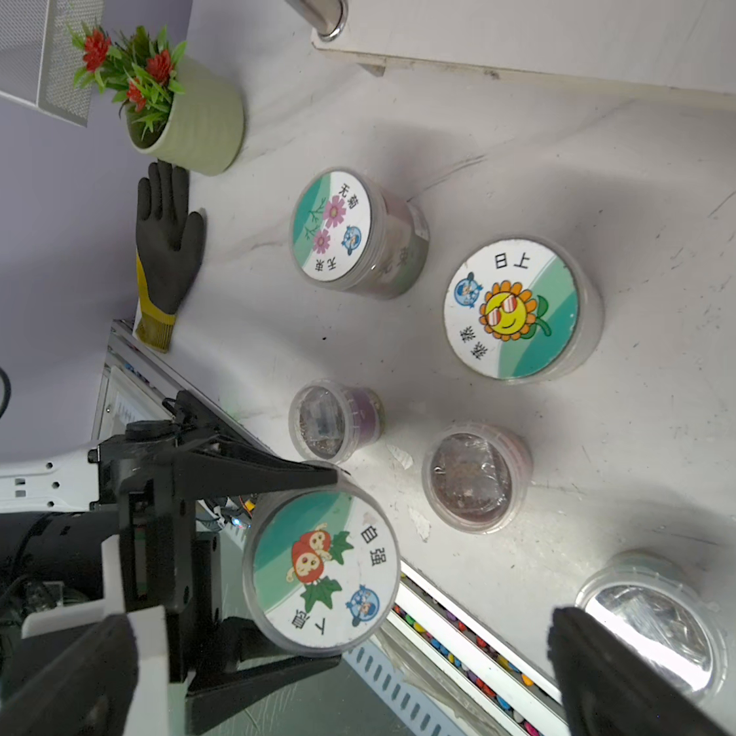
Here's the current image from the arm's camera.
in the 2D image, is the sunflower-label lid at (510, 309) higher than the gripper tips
yes
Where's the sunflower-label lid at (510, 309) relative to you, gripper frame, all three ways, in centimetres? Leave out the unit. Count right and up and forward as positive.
[9.7, 1.0, 18.5]
